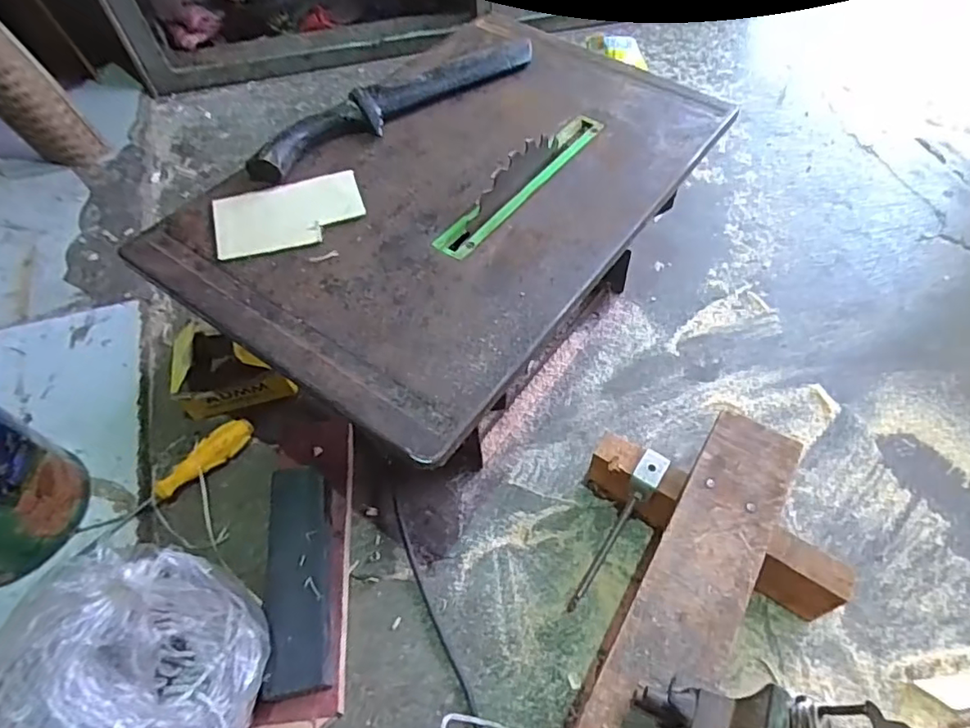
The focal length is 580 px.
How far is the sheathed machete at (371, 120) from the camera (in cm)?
57.7
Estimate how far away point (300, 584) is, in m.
0.519
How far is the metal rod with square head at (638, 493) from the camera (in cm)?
55.6
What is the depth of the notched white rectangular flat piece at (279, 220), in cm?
49.9
